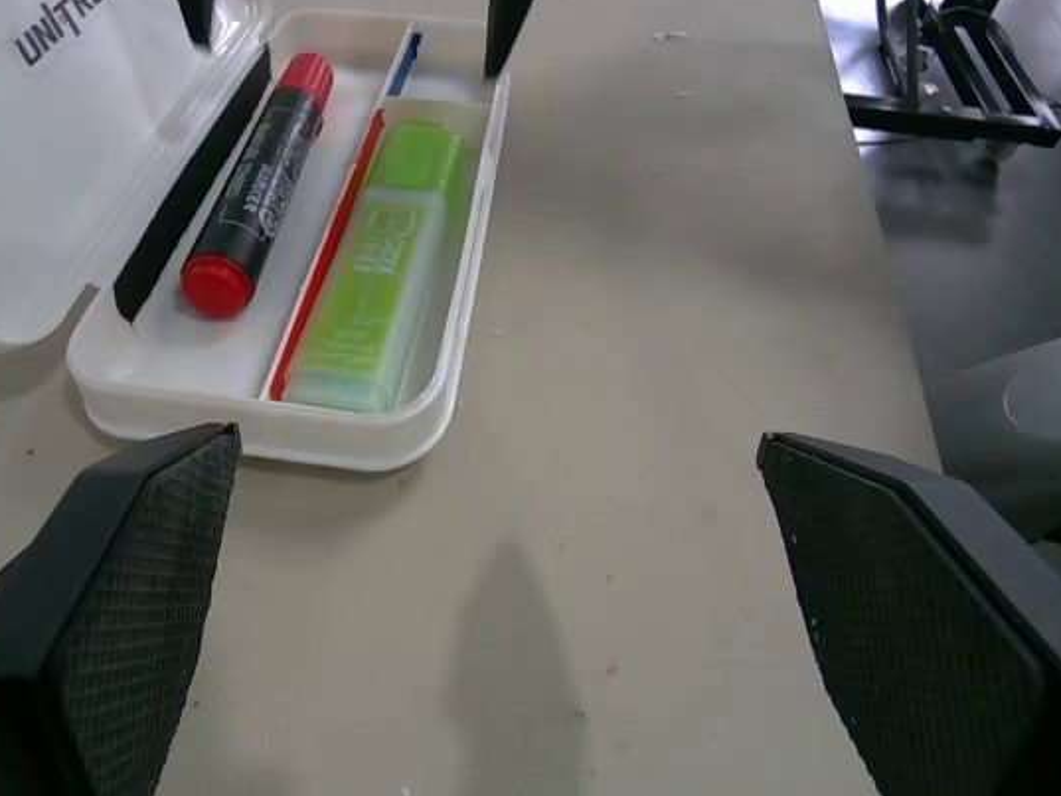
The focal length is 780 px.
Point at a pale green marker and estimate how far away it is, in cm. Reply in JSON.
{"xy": [350, 360], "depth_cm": 18.2}
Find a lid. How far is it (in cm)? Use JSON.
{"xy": [16, 89], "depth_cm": 18.5}
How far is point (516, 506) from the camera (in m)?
0.170
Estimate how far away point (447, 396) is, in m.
0.178
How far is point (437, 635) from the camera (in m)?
0.152
